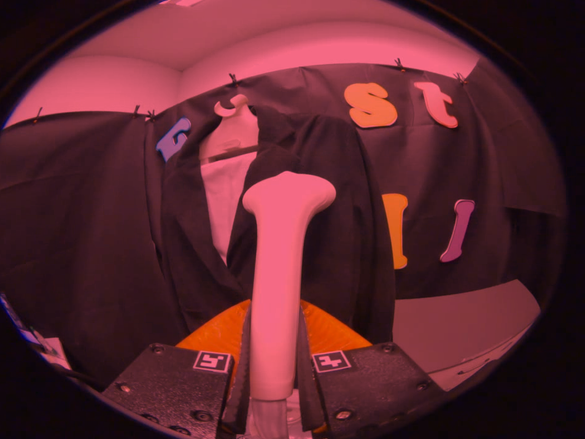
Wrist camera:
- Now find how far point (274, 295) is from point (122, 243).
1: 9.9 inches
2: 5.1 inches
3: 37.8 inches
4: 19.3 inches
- 3
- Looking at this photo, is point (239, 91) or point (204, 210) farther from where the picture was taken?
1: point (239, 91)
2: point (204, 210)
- 1
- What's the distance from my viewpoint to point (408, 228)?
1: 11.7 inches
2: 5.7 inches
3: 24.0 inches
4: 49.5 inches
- 3
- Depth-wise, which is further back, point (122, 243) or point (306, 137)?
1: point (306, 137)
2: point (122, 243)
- 2
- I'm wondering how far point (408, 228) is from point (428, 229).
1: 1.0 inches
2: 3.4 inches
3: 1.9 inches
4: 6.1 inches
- 2
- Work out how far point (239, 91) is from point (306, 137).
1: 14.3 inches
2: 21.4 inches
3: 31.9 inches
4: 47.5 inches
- 3
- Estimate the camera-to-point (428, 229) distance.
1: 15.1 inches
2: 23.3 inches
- 2
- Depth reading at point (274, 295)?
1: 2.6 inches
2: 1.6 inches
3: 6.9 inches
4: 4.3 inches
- 4
